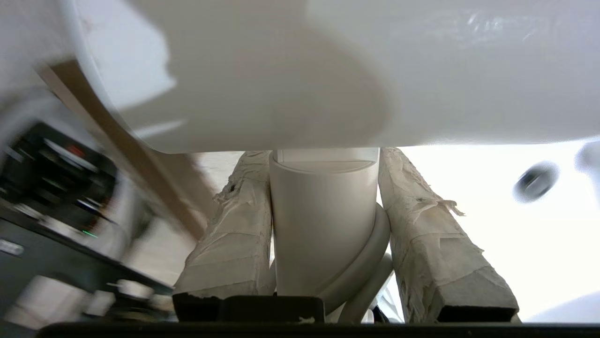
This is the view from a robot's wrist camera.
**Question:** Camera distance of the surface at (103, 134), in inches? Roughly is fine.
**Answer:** 25 inches.

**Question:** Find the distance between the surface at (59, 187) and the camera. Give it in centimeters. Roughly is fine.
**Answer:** That's 89 centimeters.

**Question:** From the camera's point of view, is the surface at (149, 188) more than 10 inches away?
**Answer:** Yes.

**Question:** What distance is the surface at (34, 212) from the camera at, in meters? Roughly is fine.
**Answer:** Maybe 0.91 meters.

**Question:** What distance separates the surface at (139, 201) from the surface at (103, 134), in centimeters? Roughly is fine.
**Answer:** My estimate is 35 centimeters.

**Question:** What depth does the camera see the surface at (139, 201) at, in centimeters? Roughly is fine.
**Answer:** Maybe 92 centimeters.

